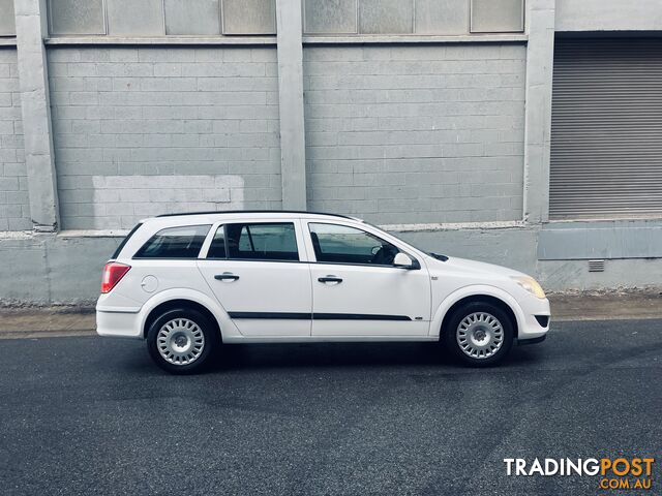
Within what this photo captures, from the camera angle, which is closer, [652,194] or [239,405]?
[239,405]

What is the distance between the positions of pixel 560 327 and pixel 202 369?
4855 millimetres

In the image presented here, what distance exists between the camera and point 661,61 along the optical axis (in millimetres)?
11578

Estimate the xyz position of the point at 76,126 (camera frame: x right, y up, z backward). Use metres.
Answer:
(-4.06, 1.94, -10.84)

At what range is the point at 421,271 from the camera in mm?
6984

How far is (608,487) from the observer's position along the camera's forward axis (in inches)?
168

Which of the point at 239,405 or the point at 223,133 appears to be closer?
the point at 239,405

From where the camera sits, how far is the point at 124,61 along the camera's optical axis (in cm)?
1076

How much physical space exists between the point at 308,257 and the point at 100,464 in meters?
3.01

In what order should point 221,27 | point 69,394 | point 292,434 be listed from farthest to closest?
1. point 221,27
2. point 69,394
3. point 292,434

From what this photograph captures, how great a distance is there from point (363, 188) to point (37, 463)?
7342mm

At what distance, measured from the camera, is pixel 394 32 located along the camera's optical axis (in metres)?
11.0

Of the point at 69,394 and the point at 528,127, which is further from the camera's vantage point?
the point at 528,127

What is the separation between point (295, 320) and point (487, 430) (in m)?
2.40

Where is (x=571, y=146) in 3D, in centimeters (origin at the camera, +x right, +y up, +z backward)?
(410, 174, -1161)

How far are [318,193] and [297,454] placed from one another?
22.1 feet

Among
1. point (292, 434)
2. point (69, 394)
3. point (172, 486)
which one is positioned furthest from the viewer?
point (69, 394)

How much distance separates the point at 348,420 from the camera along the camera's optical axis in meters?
5.56

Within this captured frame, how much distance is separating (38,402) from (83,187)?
18.1 feet

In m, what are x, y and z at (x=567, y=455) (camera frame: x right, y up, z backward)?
(1.65, -1.45, -4.75)

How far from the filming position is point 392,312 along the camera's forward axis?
6945 millimetres

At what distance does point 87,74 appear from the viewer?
35.3 ft

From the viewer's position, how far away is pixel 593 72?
1152 cm
